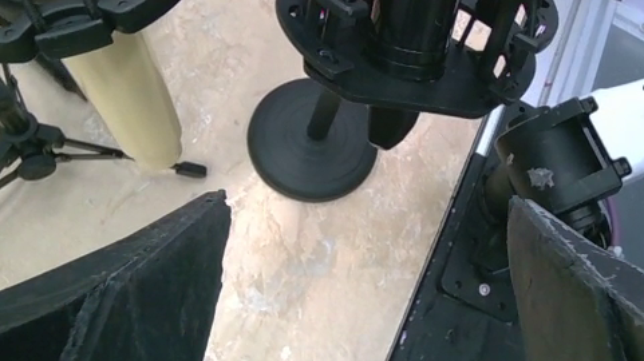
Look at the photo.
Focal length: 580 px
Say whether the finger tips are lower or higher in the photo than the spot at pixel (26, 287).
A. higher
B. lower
A
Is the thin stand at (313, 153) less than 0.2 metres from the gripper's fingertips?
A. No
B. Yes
A
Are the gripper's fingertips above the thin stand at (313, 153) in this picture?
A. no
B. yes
A
